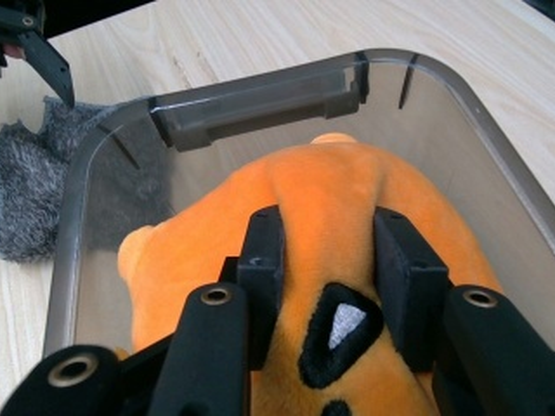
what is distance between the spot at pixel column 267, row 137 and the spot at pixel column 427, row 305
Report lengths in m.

0.134 meters

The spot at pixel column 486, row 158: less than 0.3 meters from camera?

yes

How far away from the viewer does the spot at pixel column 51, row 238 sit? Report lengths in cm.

26.2 centimeters

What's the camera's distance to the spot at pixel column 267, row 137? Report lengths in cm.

19.0 centimeters

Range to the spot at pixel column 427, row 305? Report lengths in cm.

7.3 centimeters

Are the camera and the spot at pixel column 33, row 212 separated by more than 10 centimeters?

yes

